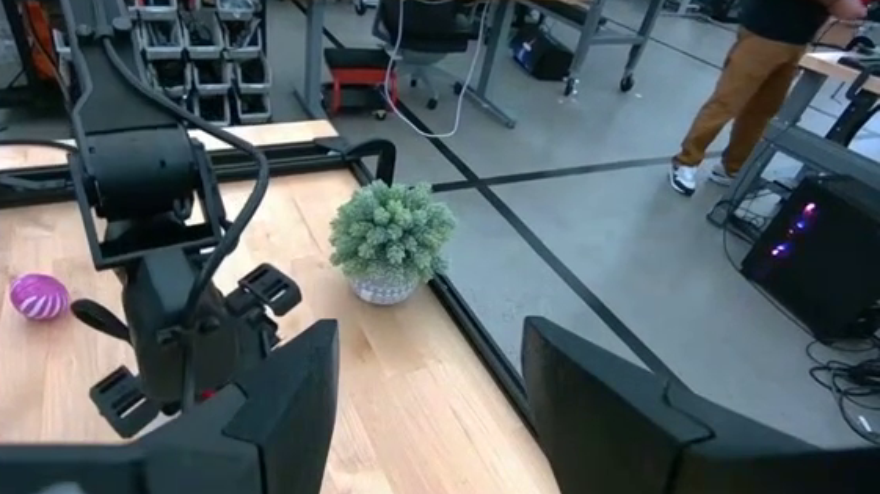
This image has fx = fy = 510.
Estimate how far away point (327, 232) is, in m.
0.733
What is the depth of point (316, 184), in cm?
82.9
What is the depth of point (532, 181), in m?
2.641
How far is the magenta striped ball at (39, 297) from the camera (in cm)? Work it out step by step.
Physical span ≈ 4.7 cm
Opposite edges: (39, 275), (39, 319)
Span in pixels = 319 − 275 = 44 px
Distance = focal length × physical span / span in pixels = 510 × 4.7 / 44 = 54.5 cm
